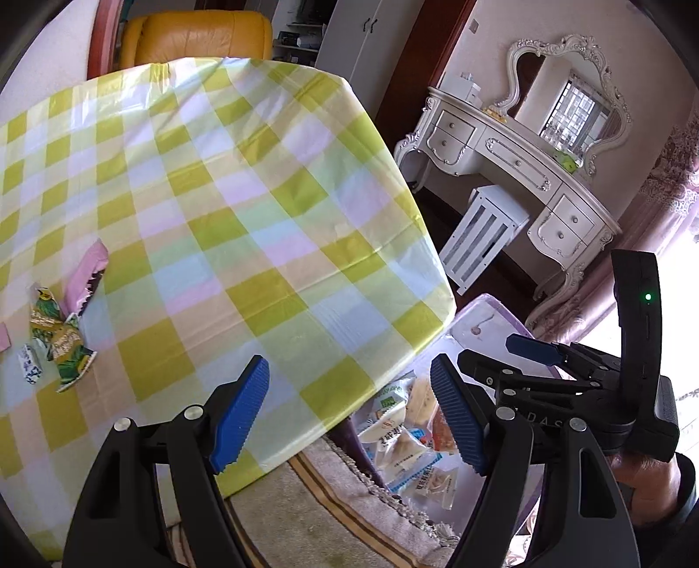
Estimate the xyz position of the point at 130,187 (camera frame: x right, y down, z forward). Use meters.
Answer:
(-0.304, -0.143, 0.258)

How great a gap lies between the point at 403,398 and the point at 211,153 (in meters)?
0.427

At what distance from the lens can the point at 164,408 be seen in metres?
0.147

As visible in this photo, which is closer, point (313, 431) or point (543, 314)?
point (313, 431)

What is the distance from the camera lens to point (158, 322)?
18.4 centimetres

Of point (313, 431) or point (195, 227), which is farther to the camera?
point (195, 227)

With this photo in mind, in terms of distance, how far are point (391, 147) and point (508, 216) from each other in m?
0.867

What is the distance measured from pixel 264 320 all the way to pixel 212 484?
0.178 meters

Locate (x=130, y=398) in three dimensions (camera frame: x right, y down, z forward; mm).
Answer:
(-165, 80, 139)

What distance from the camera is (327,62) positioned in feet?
5.174

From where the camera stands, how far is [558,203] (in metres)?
0.897

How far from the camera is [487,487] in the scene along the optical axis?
4.6cm

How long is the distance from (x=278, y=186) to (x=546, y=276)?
177.1cm

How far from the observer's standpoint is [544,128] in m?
2.784

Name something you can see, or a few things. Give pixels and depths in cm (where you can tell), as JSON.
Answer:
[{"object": "counter", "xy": [262, 197], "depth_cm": 31.3}, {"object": "pink wrapper", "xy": [88, 275]}]

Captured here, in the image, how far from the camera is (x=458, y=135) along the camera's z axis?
3.598 ft

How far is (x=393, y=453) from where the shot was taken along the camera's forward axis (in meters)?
0.244

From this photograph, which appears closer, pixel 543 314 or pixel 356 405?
pixel 356 405
